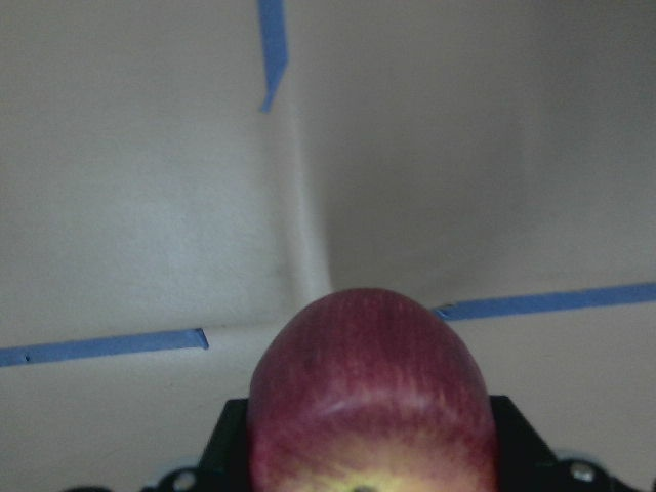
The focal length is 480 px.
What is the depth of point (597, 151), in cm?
19.9
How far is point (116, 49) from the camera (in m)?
0.19
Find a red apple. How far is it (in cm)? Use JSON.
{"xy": [370, 400], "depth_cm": 11.7}
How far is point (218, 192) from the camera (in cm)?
20.5
